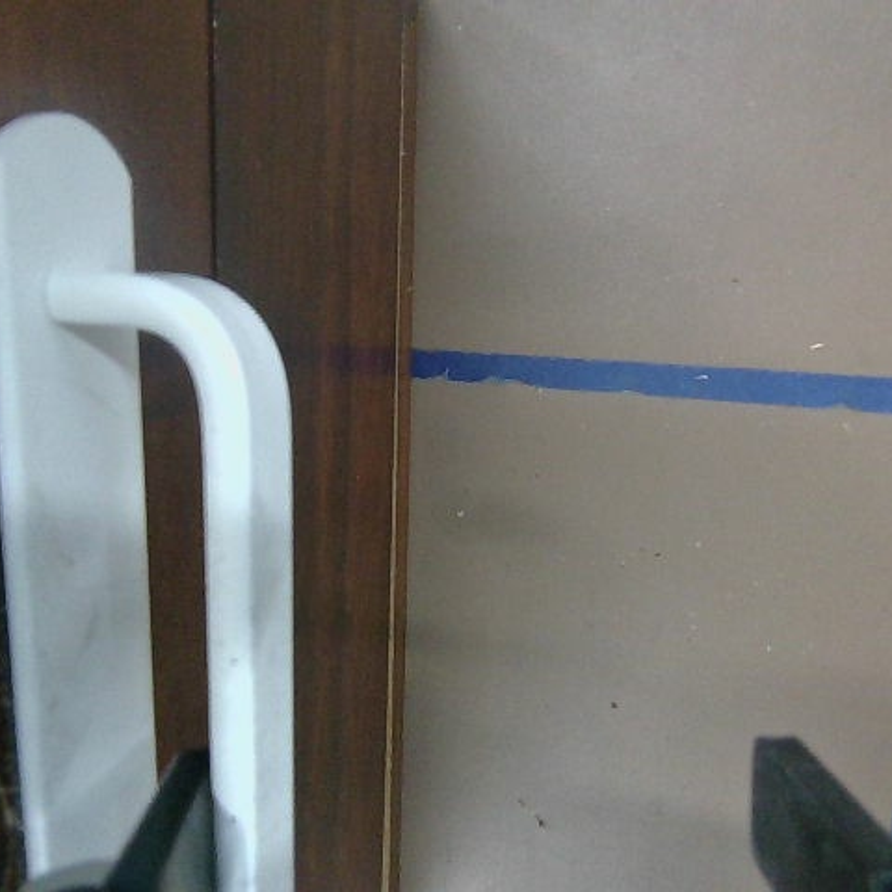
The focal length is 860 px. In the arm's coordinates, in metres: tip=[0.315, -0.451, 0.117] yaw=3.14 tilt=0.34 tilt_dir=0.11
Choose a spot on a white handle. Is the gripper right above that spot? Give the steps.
White handle: at (67, 301)
Where the gripper would land: (586, 581)
Gap right in the picture ≈ -0.046 m
Gap up in the picture ≈ 0.085 m
Picture right, in the arm's axes = (cos(yaw), sin(yaw)) = (cos(3.14), sin(3.14)) = (-1.000, 0.002)
Picture up, in the arm's axes = (-sin(yaw), cos(yaw)) = (-0.002, -1.000)
Move = gap right × picture right + gap up × picture up = -0.046 × (-1.000, 0.002) + 0.085 × (-0.002, -1.000) = (0.046, -0.085) m
New position = tip + move = (0.315, -0.451) + (0.046, -0.085) = (0.361, -0.536) m
Length of the move = √(0.046² + (-0.085)²) = 0.097 m
Lined up (within 0.02 m)? 0.097 ≥ 0.02, so no
